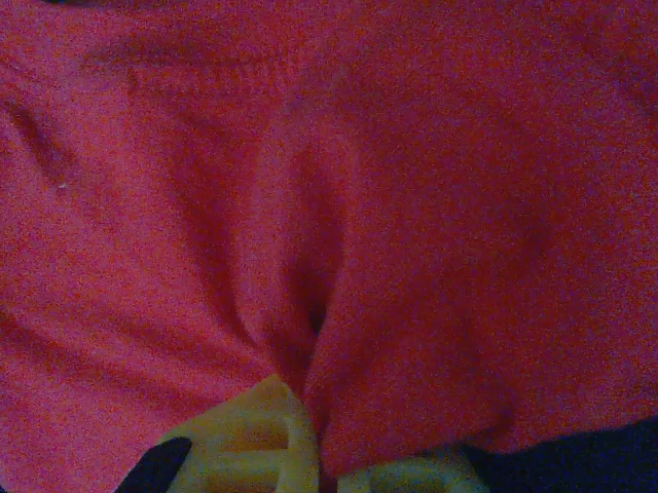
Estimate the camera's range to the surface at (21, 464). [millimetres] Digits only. 135
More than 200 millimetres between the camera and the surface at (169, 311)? no
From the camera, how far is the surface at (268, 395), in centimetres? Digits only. 7.9
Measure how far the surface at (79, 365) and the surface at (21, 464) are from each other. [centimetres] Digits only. 4.1
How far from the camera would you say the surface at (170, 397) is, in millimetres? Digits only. 120
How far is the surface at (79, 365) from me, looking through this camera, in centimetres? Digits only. 13.1
